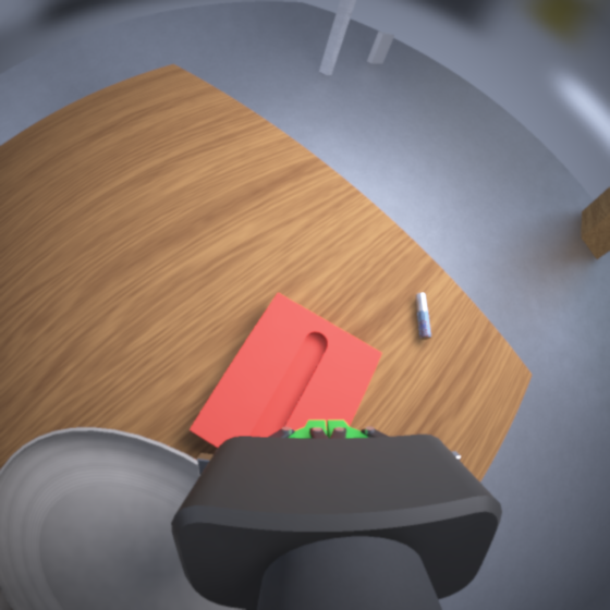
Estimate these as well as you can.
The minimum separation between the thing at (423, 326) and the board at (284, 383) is 5 cm.
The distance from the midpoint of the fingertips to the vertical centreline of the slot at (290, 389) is 3 cm.
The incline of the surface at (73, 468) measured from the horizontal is 15°.
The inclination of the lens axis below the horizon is 63°.
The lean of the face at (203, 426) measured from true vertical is 90°.
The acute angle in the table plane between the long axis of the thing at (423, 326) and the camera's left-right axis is 88°.
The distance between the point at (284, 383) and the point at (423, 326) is 14 cm.
